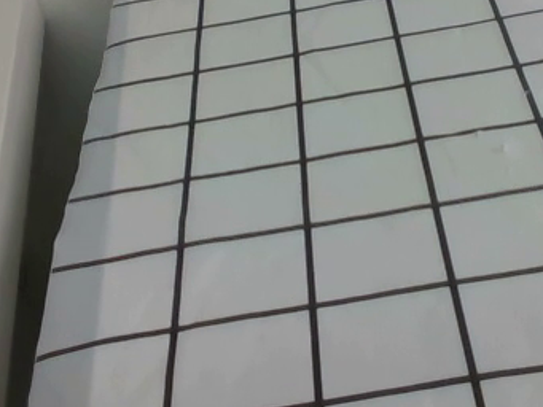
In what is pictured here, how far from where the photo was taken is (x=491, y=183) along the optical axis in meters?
0.355

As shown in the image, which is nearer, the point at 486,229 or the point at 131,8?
the point at 486,229

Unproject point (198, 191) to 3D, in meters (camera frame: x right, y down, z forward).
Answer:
(-0.029, -0.005, 0.386)

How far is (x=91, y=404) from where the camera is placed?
0.319 meters

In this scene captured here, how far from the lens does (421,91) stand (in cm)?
40.5

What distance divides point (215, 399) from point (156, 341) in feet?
0.115

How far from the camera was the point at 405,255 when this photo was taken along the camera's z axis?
0.338m

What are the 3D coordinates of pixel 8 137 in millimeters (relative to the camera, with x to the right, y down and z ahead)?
(-118, -30, 445)

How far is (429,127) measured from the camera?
38.7 cm

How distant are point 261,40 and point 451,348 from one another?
0.208m

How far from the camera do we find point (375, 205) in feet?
1.179

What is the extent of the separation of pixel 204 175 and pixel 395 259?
0.095m

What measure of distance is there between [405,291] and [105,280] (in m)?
0.110

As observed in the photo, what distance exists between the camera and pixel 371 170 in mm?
374

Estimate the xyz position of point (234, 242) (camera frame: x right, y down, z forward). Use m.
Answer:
(-0.014, 0.014, 0.360)

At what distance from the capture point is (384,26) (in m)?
0.448

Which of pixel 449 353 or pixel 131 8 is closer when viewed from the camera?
pixel 449 353

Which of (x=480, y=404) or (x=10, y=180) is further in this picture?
(x=10, y=180)

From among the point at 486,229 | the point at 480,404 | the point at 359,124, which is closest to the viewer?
the point at 480,404

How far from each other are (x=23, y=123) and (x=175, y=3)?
0.327 ft

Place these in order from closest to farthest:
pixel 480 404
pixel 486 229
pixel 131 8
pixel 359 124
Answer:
pixel 480 404 < pixel 486 229 < pixel 359 124 < pixel 131 8

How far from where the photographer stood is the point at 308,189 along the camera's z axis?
0.373 m

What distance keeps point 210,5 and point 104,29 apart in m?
0.114
